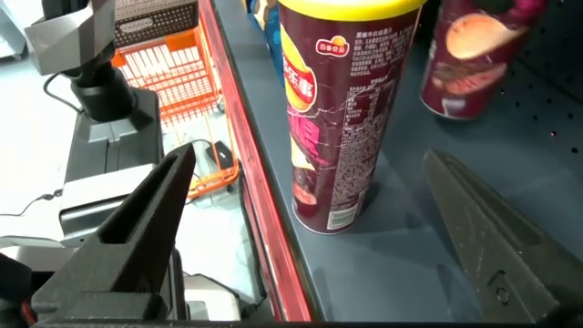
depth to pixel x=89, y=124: 51.5 cm
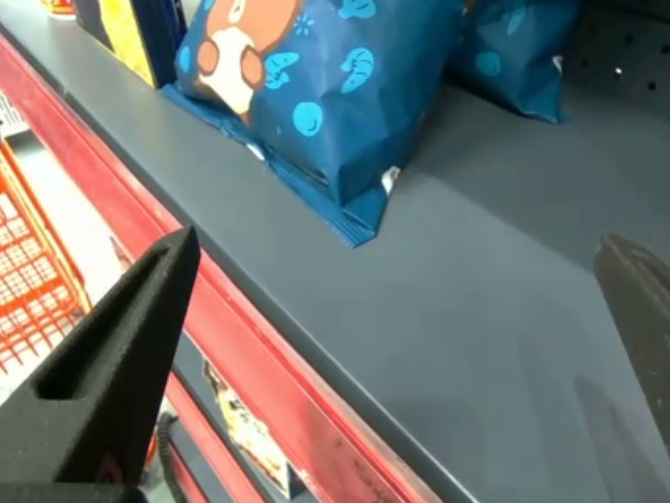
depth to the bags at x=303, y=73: 25.0 cm
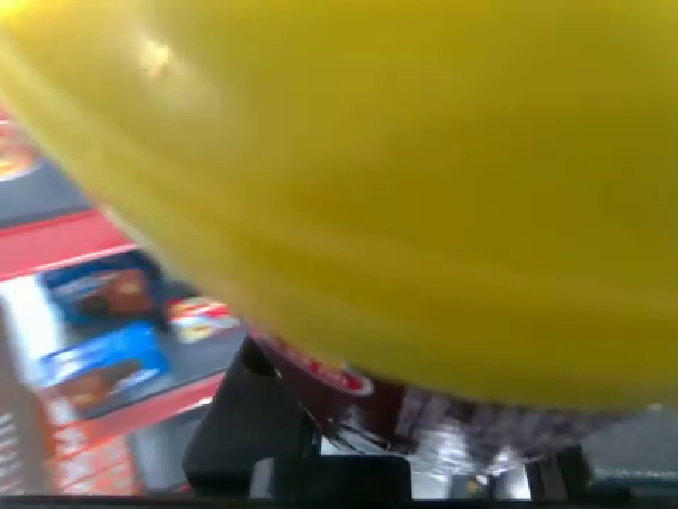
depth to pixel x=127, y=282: 67.5 cm
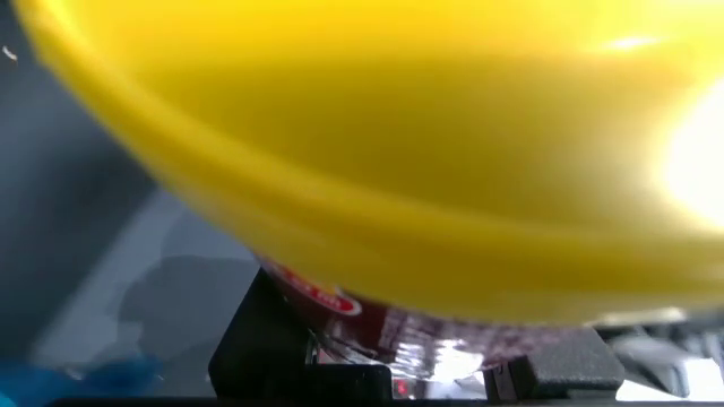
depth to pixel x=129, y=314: 24.0 cm
